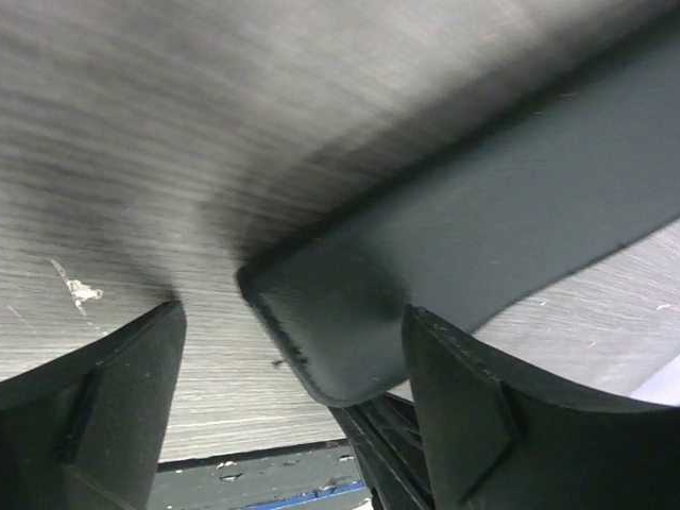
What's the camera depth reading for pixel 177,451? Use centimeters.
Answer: 20.5 centimetres.
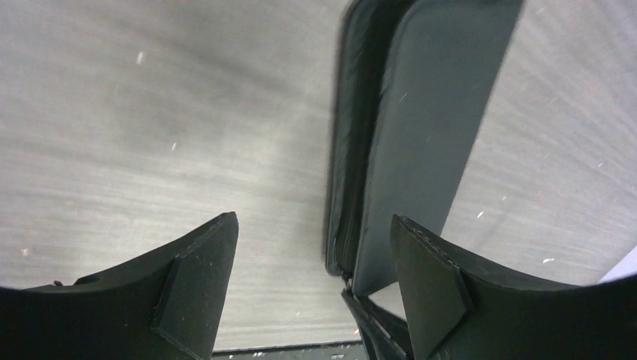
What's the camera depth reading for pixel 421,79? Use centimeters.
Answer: 20.0 centimetres.
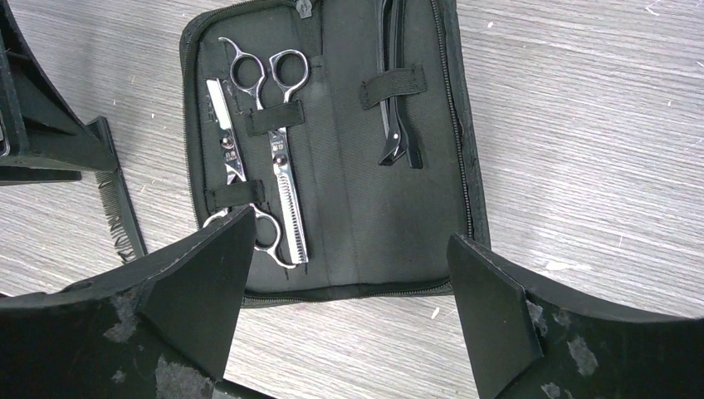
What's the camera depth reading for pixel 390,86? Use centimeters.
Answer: 21.4 centimetres.
